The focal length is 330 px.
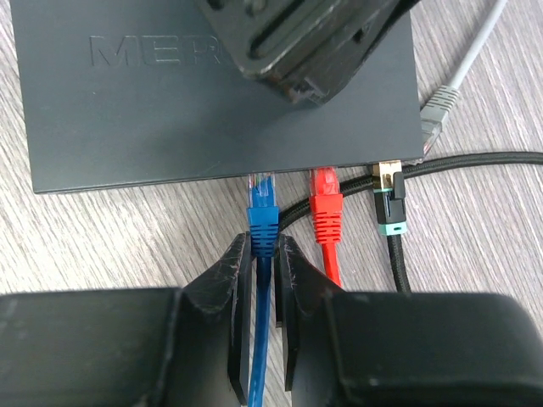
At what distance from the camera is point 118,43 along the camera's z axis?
0.399 ft

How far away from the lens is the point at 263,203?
139mm

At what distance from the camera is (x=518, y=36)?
0.612ft

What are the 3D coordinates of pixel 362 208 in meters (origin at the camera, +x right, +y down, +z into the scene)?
(0.046, 0.003, 0.168)

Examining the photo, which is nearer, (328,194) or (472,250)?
(328,194)

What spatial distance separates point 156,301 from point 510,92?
223 mm

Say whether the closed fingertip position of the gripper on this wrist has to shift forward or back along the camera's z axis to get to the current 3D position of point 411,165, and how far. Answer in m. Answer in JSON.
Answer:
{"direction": "forward", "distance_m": 0.022}

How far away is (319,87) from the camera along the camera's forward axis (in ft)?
0.359

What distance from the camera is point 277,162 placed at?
0.134m

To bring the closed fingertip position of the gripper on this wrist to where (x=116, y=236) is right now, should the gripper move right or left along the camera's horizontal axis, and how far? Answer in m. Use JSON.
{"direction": "left", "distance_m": 0.066}

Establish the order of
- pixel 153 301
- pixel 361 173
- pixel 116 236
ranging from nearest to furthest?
pixel 153 301
pixel 116 236
pixel 361 173

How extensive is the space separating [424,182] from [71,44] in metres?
0.170

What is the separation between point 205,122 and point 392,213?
9.1cm

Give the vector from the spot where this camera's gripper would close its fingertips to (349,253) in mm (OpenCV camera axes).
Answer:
(42, 7, 18)

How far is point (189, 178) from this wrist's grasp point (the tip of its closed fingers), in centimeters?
4.6

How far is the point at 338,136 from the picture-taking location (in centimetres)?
13.9

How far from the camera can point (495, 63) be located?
0.602 feet

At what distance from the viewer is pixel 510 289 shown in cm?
18.8

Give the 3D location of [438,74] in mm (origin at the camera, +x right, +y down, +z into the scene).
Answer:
(89, -69, 176)

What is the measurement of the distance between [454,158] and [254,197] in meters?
0.114

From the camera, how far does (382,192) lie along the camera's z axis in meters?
0.151

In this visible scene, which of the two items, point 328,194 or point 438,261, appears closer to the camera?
point 328,194

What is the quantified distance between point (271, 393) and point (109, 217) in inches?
4.44

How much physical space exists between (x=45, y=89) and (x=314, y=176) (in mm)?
107

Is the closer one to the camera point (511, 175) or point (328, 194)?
point (328, 194)

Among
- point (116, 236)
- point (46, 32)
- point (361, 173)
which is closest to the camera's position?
point (46, 32)

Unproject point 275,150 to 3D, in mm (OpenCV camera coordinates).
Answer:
(1, -21, 134)
